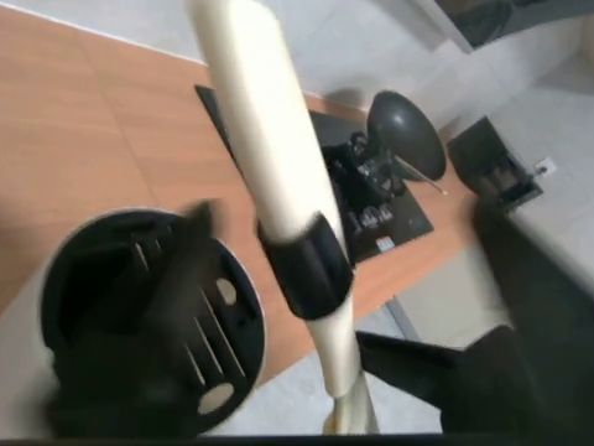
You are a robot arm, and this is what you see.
Tell me if the surface at (474, 58) is farther away than the surface at (520, 73). (yes/no)
Answer:
no
How far is the surface at (452, 305) from me, looking through this camera in centimeters?
Answer:
about 182 cm
What's the distance from my viewpoint to the surface at (537, 181) in centimeters?
Answer:
about 167 cm
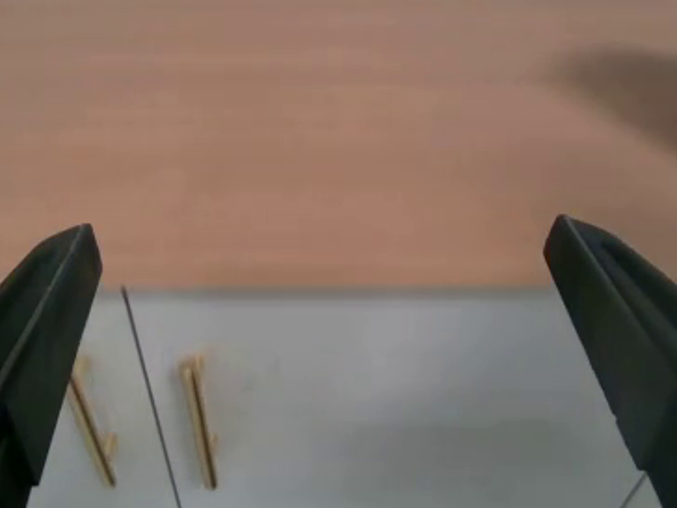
Tell me if the surface at (374, 125) is farther away than the surface at (181, 179). (yes/no)
Answer:
yes
How far is the surface at (620, 501) from me, looking through this camera in centimeters?
Answer:
about 56 cm
What's the distance from my viewpoint to the surface at (283, 196) in centimeters?
Answer:
about 38 cm
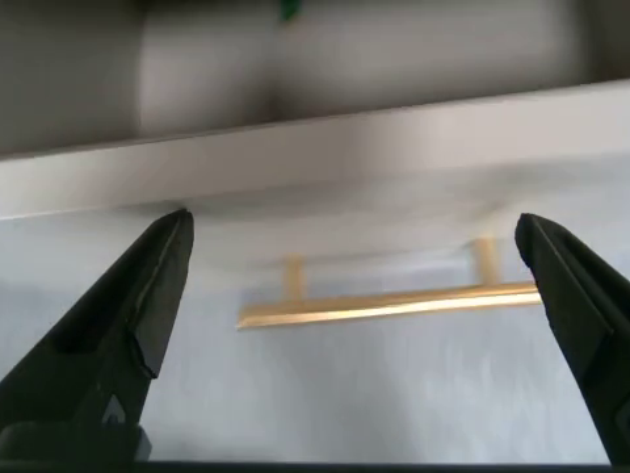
How far is the surface at (456, 410) from me, looking through this camera in centimeters?
Answer:
about 28 cm
What's the distance from my viewpoint to the surface at (402, 432) in centimeters?
Answer:
about 28 cm
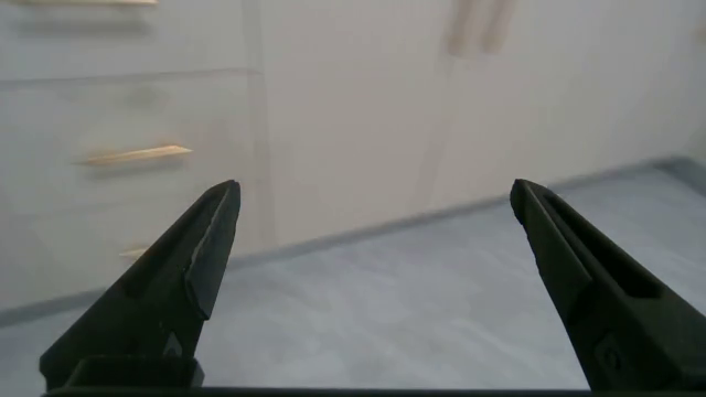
How far is the surface at (346, 341) from me, looking through this camera in centimeters?
Answer:
about 88 cm
What's the distance from my viewpoint to the surface at (410, 215) in centimeters?
Answer:
about 113 cm
